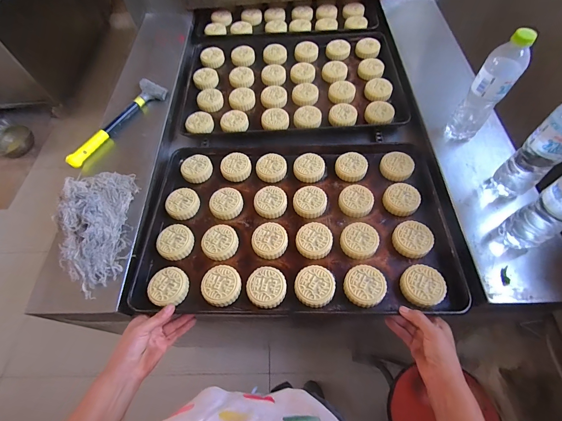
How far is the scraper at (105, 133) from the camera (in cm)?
75.1
